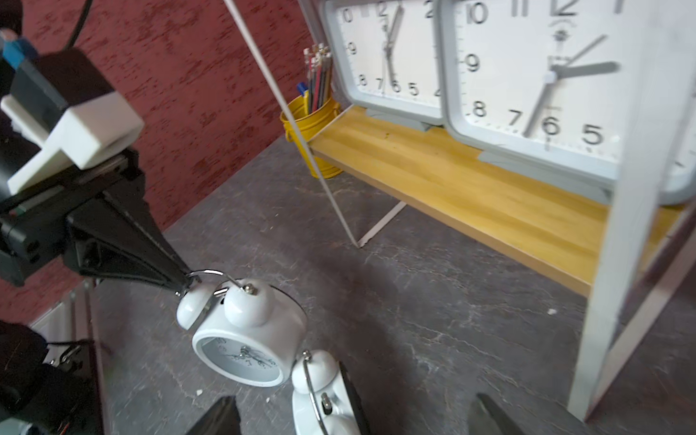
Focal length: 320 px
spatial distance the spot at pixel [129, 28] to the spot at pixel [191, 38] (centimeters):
11
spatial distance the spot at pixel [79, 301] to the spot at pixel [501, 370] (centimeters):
75
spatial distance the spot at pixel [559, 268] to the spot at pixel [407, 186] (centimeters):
11
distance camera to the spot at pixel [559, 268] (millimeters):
160
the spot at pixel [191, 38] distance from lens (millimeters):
666
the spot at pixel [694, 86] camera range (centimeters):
8
